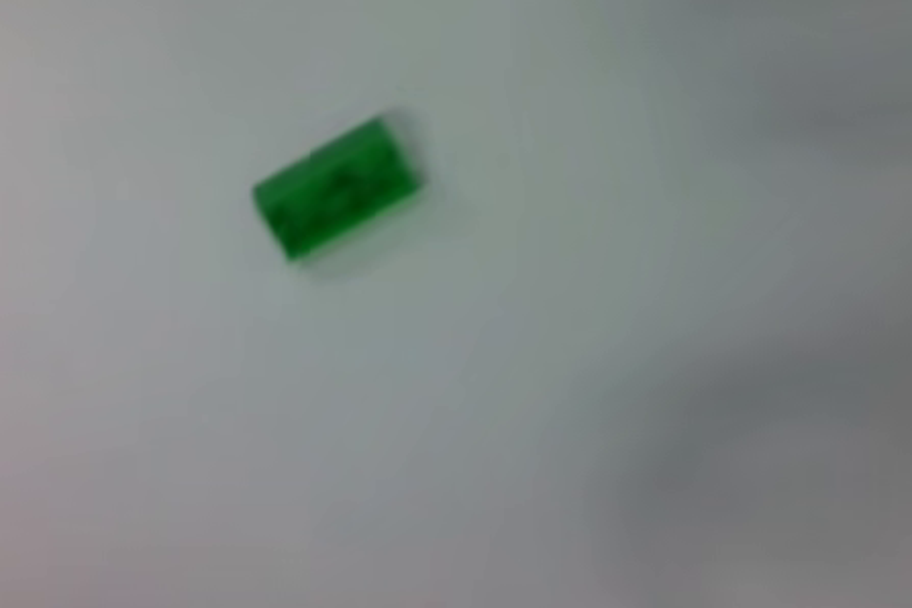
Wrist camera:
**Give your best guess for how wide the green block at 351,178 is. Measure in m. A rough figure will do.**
0.02 metres

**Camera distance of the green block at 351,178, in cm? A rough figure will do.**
25 centimetres

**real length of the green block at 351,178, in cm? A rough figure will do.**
3 centimetres

